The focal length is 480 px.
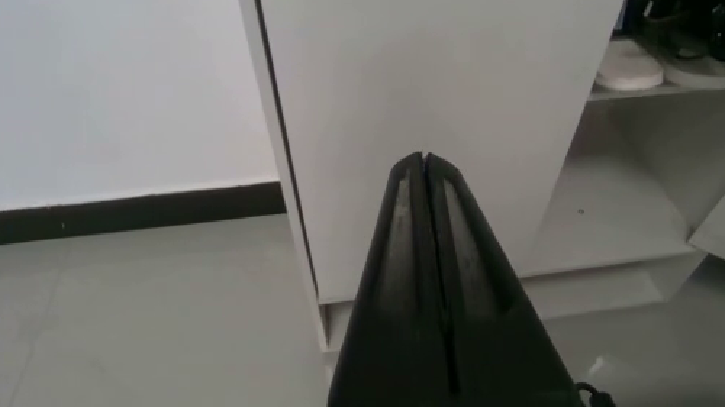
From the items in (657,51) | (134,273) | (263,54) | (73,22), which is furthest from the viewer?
(134,273)

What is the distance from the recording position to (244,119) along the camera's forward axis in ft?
2.061

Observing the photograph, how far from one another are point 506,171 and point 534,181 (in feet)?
0.113

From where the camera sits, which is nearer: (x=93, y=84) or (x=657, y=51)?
(x=657, y=51)

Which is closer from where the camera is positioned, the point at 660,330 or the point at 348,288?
the point at 348,288

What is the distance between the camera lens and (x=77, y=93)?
0.580 metres

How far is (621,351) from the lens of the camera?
618mm

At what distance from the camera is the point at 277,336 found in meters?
0.638

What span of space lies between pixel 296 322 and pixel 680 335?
528mm

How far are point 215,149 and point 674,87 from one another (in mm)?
548

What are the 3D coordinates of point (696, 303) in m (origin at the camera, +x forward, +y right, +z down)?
(0.655, 0.481, 0.145)

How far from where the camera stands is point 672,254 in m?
0.542

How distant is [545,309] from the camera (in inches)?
25.33

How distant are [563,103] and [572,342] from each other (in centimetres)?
40.4

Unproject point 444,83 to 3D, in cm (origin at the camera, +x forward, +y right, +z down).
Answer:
(32.3, 5.7, -8.4)

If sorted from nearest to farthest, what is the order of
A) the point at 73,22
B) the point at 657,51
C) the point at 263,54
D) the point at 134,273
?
the point at 263,54, the point at 657,51, the point at 73,22, the point at 134,273

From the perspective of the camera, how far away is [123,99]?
59.2 cm

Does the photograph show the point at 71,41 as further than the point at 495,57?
Yes

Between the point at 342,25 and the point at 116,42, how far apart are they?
0.380 metres

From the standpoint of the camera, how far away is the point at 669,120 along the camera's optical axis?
0.566 m

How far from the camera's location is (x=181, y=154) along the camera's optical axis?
660 mm

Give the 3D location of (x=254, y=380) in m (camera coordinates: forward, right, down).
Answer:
(0.606, -0.136, 0.223)

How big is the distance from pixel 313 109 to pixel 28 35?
41.0 centimetres
